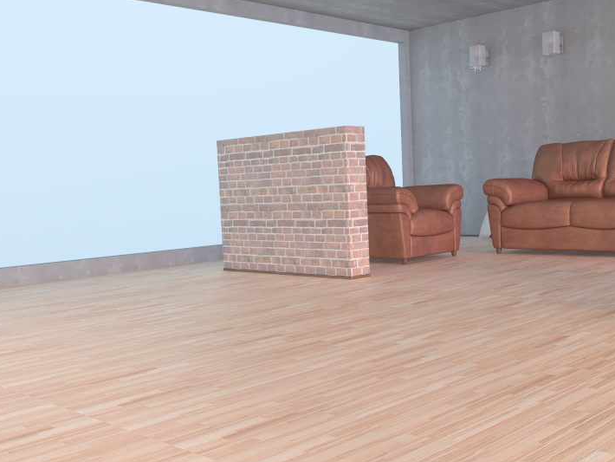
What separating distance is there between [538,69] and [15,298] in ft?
18.9

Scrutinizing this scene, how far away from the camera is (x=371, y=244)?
631cm

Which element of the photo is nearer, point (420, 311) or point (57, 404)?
point (57, 404)

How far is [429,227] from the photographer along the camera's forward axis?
628 cm

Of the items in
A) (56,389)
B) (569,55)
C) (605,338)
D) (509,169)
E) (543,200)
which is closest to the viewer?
(56,389)

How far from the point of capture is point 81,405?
241cm

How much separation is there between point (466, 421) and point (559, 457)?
34 centimetres

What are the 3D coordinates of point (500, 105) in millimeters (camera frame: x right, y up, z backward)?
(2136, 1389, -8518)

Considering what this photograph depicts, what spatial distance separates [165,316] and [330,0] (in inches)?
181

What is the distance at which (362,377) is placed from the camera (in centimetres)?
259

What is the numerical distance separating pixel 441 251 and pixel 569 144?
1696 millimetres

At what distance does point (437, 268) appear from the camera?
5769 mm

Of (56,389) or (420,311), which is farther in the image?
(420,311)

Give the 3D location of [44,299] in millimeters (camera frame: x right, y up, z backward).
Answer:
(-1704, -446, -5016)

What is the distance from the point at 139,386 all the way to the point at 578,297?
2.49m

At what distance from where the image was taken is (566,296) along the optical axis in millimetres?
4109

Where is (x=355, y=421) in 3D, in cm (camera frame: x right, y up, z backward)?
(13, -53, -210)

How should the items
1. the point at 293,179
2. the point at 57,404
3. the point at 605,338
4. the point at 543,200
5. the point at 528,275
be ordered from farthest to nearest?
the point at 543,200 > the point at 293,179 > the point at 528,275 > the point at 605,338 > the point at 57,404

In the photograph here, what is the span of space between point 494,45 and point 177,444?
743 cm

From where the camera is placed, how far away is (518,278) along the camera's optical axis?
4956 millimetres

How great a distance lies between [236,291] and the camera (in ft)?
16.3

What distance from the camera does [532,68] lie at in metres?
8.21

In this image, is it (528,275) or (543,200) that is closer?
(528,275)
